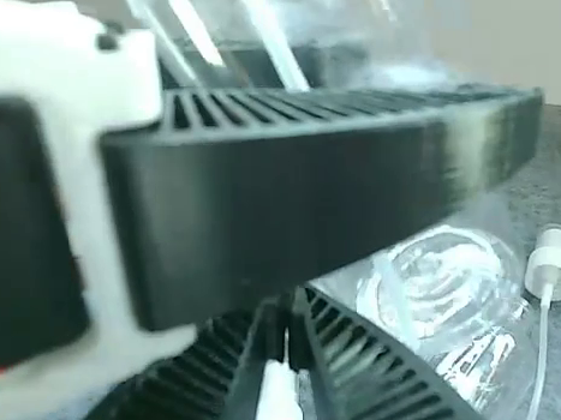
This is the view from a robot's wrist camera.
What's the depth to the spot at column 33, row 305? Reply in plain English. Roughly 66 millimetres.
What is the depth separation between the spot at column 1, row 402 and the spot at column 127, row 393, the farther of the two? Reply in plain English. Just about 22 millimetres.
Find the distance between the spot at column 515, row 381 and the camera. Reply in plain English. The camera is 229 millimetres from the spot at column 515, row 381.
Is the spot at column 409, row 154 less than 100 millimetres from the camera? Yep.
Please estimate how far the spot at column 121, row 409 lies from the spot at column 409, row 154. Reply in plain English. It comes to 58 millimetres.
